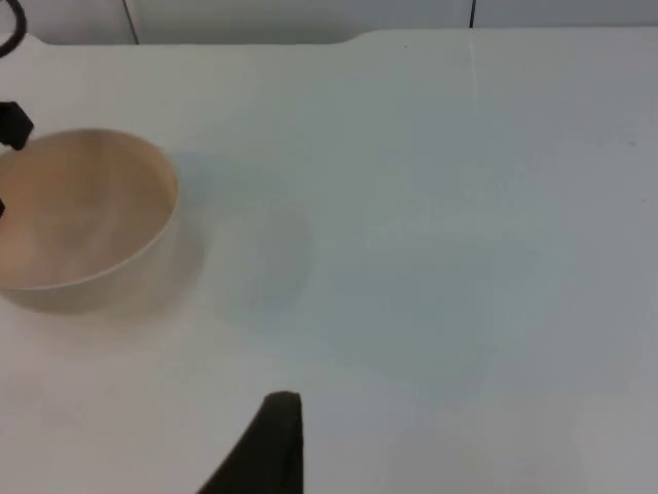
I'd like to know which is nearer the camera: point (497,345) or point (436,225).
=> point (497,345)
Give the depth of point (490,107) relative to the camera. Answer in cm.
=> 62.2
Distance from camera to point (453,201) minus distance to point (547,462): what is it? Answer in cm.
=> 15.2
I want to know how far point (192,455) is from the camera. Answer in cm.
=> 40.5
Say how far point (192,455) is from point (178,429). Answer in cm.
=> 2.2
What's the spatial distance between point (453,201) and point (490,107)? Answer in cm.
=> 14.0
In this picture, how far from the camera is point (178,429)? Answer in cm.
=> 41.7
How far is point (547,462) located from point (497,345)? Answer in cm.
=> 8.7
